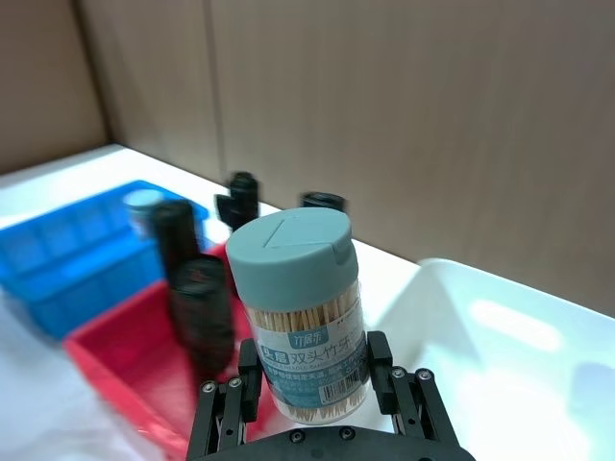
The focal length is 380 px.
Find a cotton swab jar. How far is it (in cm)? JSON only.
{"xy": [291, 256], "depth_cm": 11.5}
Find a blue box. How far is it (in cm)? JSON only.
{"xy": [75, 259], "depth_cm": 54.1}
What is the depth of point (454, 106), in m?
0.436
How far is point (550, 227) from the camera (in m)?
0.429
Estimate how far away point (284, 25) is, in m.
0.523
